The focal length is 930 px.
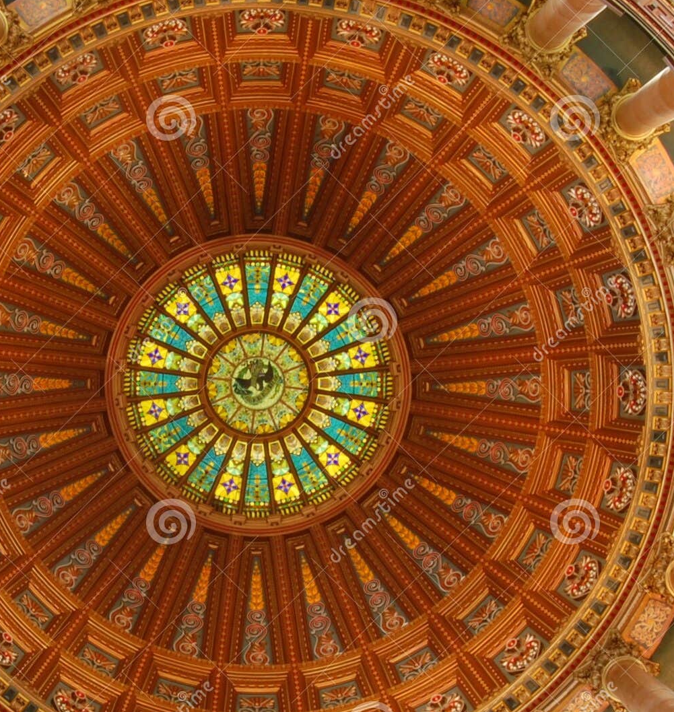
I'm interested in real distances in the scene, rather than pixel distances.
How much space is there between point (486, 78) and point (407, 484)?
12.1m

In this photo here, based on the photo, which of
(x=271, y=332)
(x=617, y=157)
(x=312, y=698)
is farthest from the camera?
(x=271, y=332)

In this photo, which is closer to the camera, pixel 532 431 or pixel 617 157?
pixel 617 157

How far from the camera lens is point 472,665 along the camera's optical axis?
2372cm

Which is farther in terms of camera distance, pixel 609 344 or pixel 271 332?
pixel 271 332

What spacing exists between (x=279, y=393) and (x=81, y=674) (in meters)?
10.6

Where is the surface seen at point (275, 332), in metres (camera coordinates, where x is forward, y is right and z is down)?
(29.30, -1.94, -0.72)

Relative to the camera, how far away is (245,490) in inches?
1128

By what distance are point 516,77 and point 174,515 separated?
15408 millimetres

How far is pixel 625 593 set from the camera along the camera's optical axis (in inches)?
857

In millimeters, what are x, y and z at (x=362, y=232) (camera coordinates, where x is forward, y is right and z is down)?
(27908, 730, -3621)

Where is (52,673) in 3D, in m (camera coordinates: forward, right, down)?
(22.68, -7.27, 8.13)

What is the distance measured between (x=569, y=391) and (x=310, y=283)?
337 inches

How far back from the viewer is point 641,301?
2158 cm

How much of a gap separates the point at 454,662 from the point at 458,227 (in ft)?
38.9

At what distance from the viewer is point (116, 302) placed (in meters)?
27.2

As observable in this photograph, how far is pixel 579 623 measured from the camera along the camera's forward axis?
73.6ft

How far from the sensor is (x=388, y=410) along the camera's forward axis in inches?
1122

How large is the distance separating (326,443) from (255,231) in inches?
271

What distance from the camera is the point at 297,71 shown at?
79.0 feet

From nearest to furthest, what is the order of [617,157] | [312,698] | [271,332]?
[617,157] < [312,698] < [271,332]

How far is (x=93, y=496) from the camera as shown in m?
26.8

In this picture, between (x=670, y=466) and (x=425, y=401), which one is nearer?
(x=670, y=466)
